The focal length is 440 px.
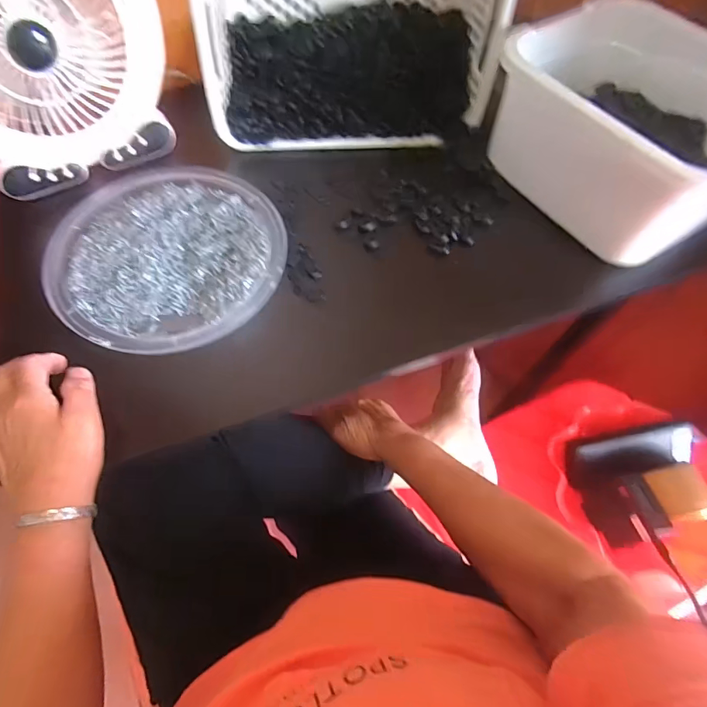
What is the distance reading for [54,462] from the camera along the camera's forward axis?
29.3cm

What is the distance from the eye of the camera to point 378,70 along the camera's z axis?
530 millimetres

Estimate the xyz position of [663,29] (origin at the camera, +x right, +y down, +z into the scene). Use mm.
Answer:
(299, -318, 482)

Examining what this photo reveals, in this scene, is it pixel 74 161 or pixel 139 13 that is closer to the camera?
pixel 139 13

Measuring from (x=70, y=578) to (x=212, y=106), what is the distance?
1.609 ft

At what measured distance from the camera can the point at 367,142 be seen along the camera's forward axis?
0.549 metres

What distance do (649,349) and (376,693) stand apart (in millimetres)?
817

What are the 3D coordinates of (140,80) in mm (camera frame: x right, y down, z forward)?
(-233, -293, 458)

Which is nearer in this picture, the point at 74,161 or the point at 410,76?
the point at 74,161

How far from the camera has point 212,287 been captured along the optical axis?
0.425m

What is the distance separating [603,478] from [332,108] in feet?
1.862

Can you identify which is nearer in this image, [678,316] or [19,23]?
[19,23]

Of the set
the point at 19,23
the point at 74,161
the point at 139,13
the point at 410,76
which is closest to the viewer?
the point at 19,23

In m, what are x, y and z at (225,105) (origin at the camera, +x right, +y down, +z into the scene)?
(-0.155, -0.291, 0.513)

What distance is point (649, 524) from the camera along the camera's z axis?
1.806 ft

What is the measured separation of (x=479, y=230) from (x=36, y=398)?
457mm

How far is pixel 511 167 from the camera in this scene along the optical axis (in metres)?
0.510

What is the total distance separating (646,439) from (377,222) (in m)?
0.453

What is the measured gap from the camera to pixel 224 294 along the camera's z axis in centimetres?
42.0

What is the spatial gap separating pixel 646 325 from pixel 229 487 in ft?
2.517

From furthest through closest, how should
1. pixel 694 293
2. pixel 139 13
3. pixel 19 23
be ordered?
pixel 694 293, pixel 139 13, pixel 19 23

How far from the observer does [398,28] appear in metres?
0.520

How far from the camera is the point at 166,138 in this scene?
505 millimetres
